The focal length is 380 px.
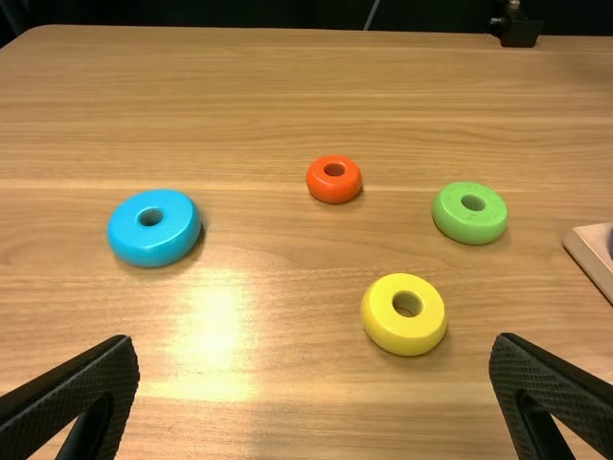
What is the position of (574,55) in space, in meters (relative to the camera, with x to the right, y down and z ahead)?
(0.359, -0.235, 0.503)

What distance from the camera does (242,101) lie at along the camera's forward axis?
399mm

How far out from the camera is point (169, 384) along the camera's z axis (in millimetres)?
196

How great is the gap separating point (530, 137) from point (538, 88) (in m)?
0.12

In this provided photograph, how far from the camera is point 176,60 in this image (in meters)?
0.46

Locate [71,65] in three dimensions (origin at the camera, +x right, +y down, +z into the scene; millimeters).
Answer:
(-290, -198, 452)

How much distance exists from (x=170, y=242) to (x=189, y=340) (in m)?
0.06

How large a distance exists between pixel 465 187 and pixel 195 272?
0.671ft

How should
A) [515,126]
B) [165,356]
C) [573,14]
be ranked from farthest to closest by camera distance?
[573,14]
[515,126]
[165,356]

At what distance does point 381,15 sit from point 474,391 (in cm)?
53.1

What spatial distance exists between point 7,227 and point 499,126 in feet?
1.44

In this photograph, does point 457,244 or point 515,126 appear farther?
point 515,126

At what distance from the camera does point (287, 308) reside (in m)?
0.23

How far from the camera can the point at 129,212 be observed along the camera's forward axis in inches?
9.94

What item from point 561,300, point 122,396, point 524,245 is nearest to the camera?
point 122,396

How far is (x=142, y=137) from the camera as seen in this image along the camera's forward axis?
350mm

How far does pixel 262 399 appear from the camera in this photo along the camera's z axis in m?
0.19

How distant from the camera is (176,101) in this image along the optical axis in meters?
0.40

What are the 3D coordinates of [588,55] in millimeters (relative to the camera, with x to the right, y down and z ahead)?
(379, -235, 504)

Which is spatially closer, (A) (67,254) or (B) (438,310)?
(B) (438,310)

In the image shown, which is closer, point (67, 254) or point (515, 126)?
point (67, 254)

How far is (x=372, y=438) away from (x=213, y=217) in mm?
181

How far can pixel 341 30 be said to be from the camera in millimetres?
562
